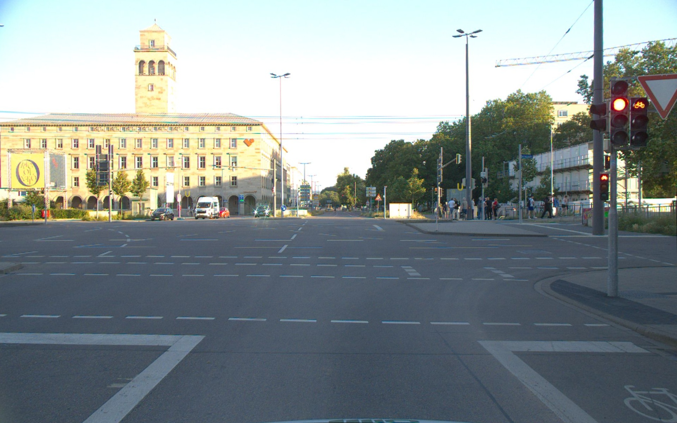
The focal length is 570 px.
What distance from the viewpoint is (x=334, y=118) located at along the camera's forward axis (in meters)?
36.1

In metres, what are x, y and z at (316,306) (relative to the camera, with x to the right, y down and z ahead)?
(-0.43, 1.45, 8.83)

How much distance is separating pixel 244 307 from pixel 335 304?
144 cm

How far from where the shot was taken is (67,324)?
7294 millimetres

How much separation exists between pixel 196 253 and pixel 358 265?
5.54 metres

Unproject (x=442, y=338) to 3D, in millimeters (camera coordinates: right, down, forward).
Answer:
(1200, 1510, 6921)

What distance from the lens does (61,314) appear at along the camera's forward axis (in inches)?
311

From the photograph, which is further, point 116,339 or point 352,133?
point 352,133

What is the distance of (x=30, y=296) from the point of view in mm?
9256

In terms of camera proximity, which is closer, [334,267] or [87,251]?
[334,267]

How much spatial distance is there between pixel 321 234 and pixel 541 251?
11110 millimetres

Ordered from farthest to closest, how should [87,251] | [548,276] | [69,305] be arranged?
1. [87,251]
2. [548,276]
3. [69,305]

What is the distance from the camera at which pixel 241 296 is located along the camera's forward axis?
9567mm

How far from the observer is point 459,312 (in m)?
8.48

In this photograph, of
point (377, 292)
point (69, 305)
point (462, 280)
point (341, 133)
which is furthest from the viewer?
point (341, 133)

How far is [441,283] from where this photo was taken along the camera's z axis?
1143cm

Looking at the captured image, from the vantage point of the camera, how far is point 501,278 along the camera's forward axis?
40.5 ft

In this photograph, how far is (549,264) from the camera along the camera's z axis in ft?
49.1

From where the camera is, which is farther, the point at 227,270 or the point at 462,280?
the point at 227,270

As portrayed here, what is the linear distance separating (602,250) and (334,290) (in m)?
11.5

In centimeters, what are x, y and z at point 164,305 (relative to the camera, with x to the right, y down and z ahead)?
(-273, 141, 865)

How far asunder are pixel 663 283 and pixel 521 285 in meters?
2.82

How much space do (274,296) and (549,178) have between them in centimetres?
6716
